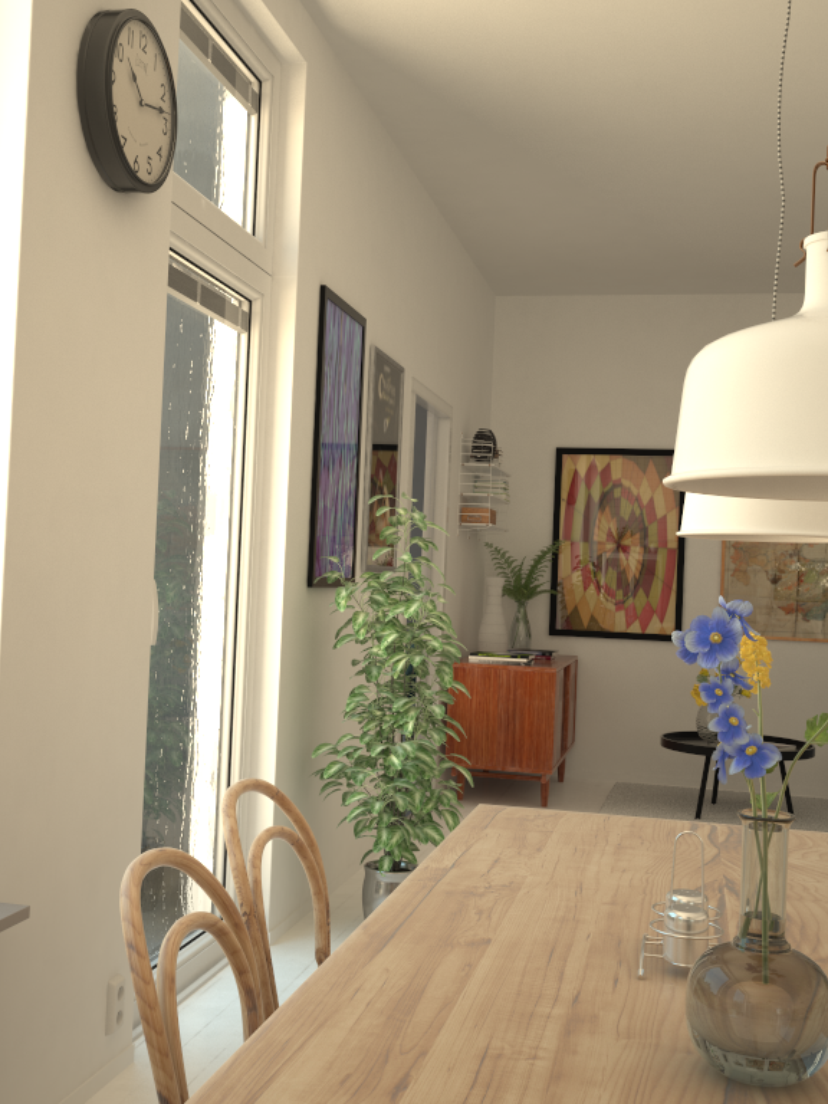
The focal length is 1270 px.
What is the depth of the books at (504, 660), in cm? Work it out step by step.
Edge pixels: (468, 658), (532, 662)
True span ≈ 33.3 cm
Span in pixels = √((532 - 468)² + (662 - 658)²) = 64 px
Distance = focal length × true span / span in pixels = 1270 × 33.3 / 64 = 660.8 cm
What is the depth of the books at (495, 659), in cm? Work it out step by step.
Edge pixels: (468, 657), (531, 660)
True span ≈ 32.7 cm
Span in pixels = √((531 - 468)² + (660 - 657)²) = 63 px
Distance = focal length × true span / span in pixels = 1270 × 32.7 / 63 = 659.2 cm
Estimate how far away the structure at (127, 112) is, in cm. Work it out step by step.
Edge pixels: (119, 10), (135, 192)
True span ≈ 38.8 cm
Span in pixels = √((135 - 119)² + (192 - 10)²) = 183 px
Distance = focal length × true span / span in pixels = 1270 × 38.8 / 183 = 269.3 cm
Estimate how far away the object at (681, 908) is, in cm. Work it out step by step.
Edge pixels: (690, 829), (642, 977)
True span ≈ 16.4 cm
Span in pixels = √((690 - 642)² + (977 - 829)²) = 156 px
Distance = focal length × true span / span in pixels = 1270 × 16.4 / 156 = 133.5 cm
